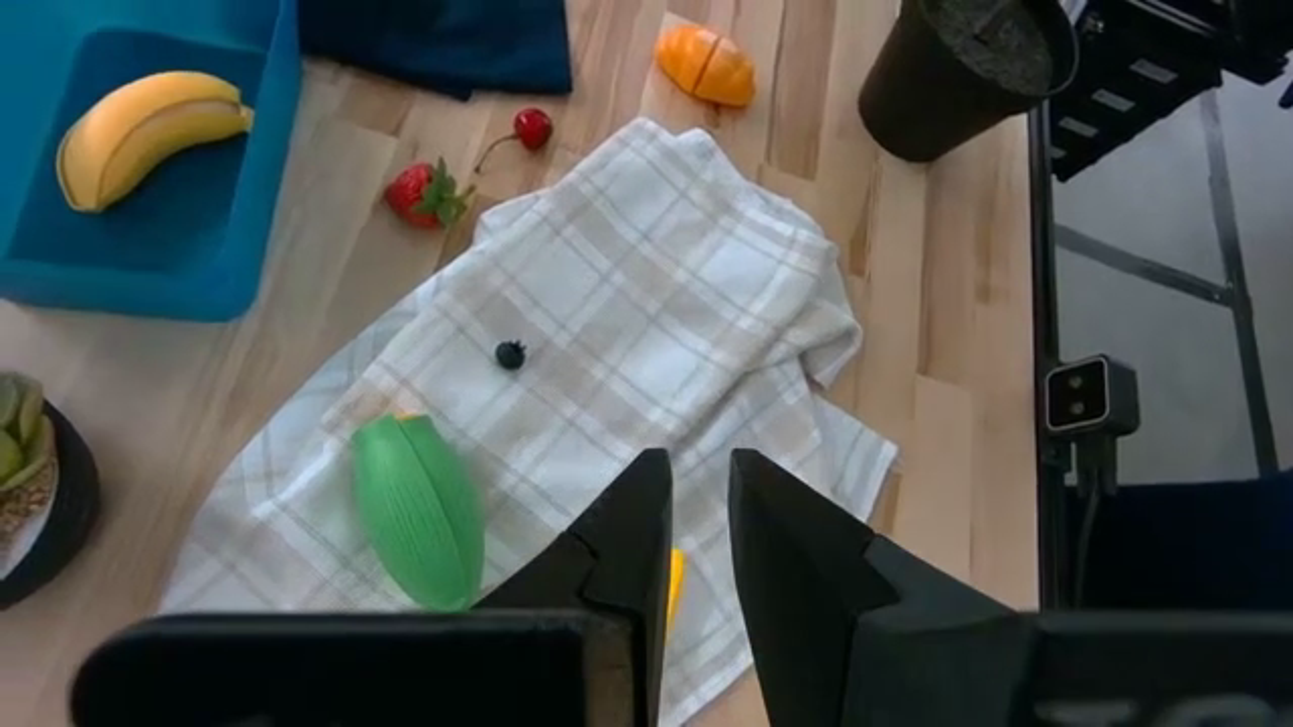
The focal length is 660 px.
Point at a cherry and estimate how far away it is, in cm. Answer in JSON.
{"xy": [532, 124], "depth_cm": 39.3}
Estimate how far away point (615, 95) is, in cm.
43.3
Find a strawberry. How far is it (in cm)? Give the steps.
Pixel: (425, 198)
Edge pixels: (405, 221), (449, 176)
Size in the image = √((449 − 405)² + (221 − 176)²) = 63 px
Actual size ≈ 3.4 cm
Distance = focal length × actual size ÷ size in the image = 660 × 3.4 ÷ 63 = 35.6 cm
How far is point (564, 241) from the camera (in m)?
0.363
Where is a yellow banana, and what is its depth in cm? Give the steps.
Pixel: (172, 112)
Edge pixels: (59, 178), (228, 84)
Size in the image = √((228 − 59)² + (178 − 84)²) = 193 px
Actual size ≈ 8.8 cm
Distance = focal length × actual size ÷ size in the image = 660 × 8.8 ÷ 193 = 30.1 cm
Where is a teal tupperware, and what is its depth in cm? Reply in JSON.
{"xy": [164, 255], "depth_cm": 32.4}
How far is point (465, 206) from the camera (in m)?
0.377
